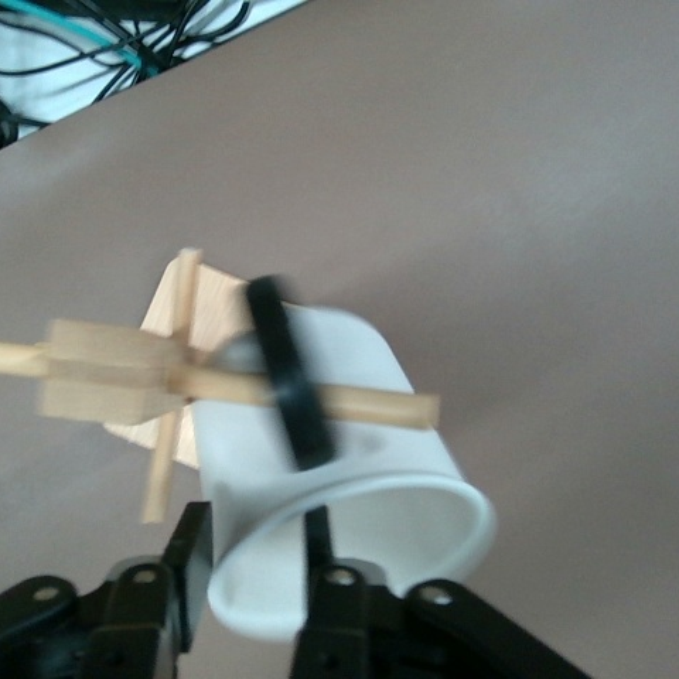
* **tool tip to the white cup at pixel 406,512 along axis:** 4.0 centimeters
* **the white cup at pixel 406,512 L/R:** right
